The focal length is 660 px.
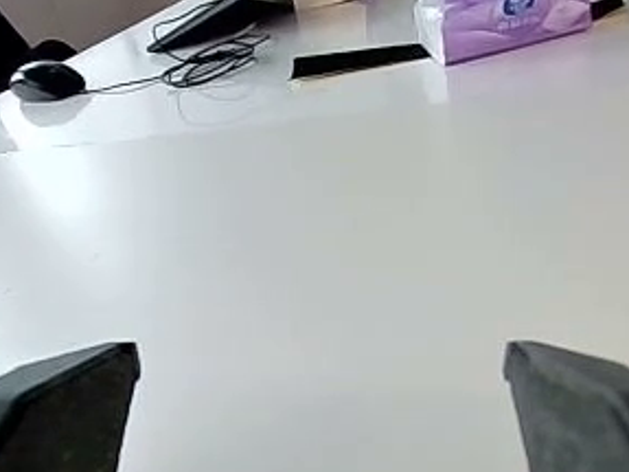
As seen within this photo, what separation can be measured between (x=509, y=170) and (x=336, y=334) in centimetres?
15.8

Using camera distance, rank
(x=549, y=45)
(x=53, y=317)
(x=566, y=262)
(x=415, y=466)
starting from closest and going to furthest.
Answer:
(x=415, y=466), (x=566, y=262), (x=53, y=317), (x=549, y=45)

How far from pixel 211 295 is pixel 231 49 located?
0.548 meters

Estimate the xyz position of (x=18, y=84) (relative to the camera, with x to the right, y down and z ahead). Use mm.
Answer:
(-344, -172, 823)

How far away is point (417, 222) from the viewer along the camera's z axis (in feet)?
1.115

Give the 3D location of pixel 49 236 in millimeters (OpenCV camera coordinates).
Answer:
(-171, 1, 440)

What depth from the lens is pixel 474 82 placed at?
1.685 feet

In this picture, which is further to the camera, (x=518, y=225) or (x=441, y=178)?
(x=441, y=178)

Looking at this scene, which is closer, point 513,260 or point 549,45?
point 513,260

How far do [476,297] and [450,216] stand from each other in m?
0.076

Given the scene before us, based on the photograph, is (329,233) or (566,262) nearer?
(566,262)

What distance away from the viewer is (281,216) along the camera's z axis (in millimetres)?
386

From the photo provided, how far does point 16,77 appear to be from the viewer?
0.825 meters

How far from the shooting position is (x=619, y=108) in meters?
0.407

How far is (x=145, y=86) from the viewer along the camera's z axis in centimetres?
75.8

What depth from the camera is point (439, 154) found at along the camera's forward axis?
0.410 m

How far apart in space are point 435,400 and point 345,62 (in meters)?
0.470

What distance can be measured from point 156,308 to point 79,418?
24.5 cm

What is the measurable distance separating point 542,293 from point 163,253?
21.1cm

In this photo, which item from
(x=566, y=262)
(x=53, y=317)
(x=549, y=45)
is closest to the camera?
(x=566, y=262)

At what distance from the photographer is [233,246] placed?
0.363 m

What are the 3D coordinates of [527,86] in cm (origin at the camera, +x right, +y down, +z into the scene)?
(14.9, -10.3, 47.7)

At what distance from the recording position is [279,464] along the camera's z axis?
21.4 centimetres
